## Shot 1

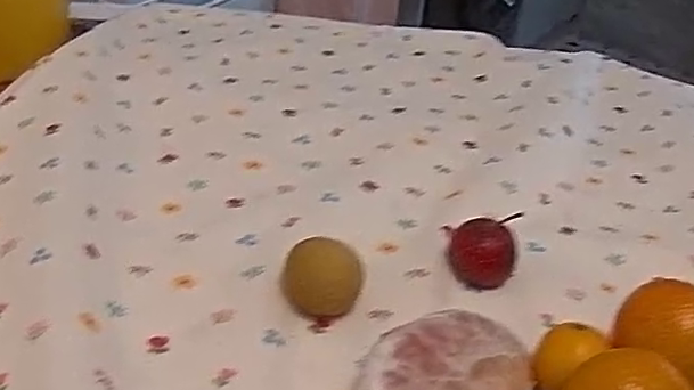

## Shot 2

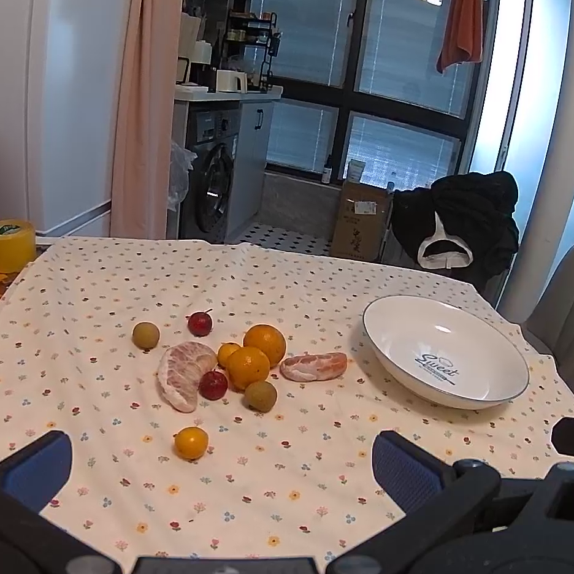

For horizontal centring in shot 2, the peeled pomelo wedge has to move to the right.
